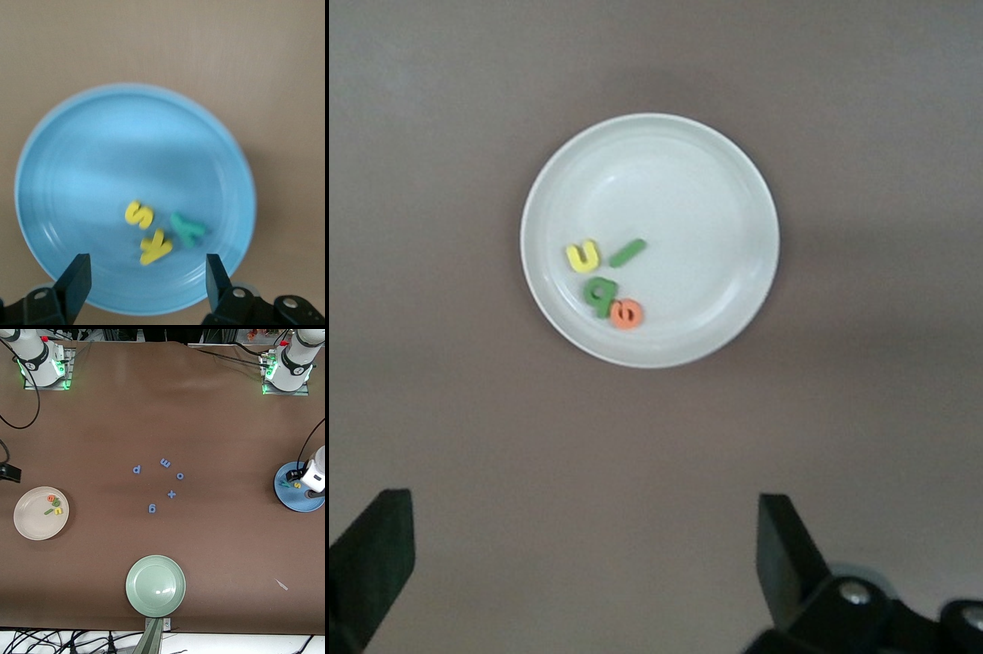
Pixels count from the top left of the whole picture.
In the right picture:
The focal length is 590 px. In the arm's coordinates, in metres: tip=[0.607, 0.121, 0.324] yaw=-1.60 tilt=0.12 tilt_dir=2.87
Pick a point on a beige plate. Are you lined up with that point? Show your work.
Beige plate: pixel (702, 185)
Spot straight below the gripper: (623, 276)
Error right in the image: about 0.064 m
Error up in the image: about 0.072 m
Image right, in the arm's axes = (cos(yaw), sin(yaw)) = (cos(-1.60), sin(-1.60)) = (-0.029, -1.000)
Image up, in the arm's axes = (-sin(yaw), cos(yaw)) = (1.000, -0.029)
Move = error right * image right + error up * image up = 0.064 * (-0.029, -1.000) + 0.072 * (1.000, -0.029) = (0.070, -0.066) m
New position = tip + move = (0.607, 0.121) + (0.070, -0.066) = (0.677, 0.055) m
Distance to move = sqrt(0.070^2 + (-0.066)^2) = 0.096 m
Lined up (within 0.02 m)? 0.096 >= 0.02, so no
